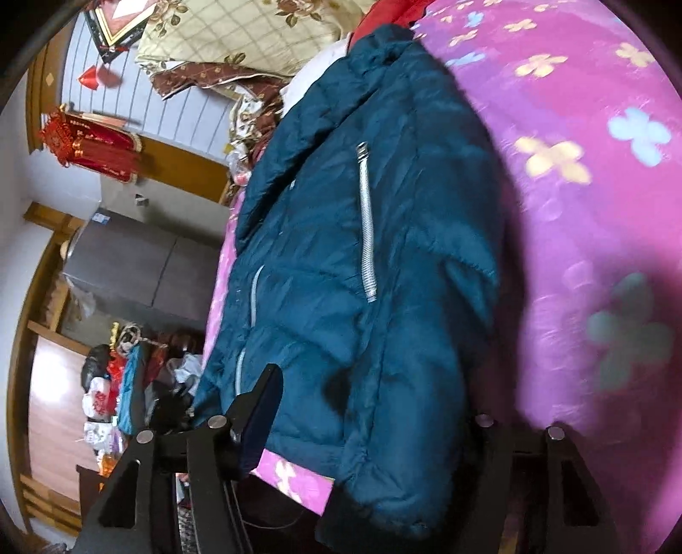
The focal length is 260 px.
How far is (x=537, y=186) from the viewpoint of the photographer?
9.6 centimetres

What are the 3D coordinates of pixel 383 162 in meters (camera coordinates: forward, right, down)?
(0.175, 0.030, -0.105)

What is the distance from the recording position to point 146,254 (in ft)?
4.17

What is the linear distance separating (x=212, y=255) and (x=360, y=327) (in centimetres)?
173.5

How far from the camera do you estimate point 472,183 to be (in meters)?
0.10

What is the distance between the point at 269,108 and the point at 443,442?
3.790 feet

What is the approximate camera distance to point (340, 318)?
0.523 ft

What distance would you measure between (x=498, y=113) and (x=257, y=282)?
29.8 centimetres

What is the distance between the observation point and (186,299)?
1.37 meters

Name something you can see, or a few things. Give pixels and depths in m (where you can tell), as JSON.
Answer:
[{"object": "grey cabinet", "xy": [141, 264], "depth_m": 1.232}, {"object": "magenta floral bedspread", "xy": [597, 213]}]

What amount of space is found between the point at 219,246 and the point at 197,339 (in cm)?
87.1

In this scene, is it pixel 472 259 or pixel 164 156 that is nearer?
pixel 472 259

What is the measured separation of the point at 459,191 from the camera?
3.99 inches

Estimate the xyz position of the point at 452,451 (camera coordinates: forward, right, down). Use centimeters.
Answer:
(6.5, 3.3, 4.5)

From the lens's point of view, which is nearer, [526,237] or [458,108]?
[526,237]

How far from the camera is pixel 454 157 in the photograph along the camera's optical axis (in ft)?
0.36

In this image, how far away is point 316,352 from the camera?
162mm

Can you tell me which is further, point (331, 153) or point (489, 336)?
point (331, 153)
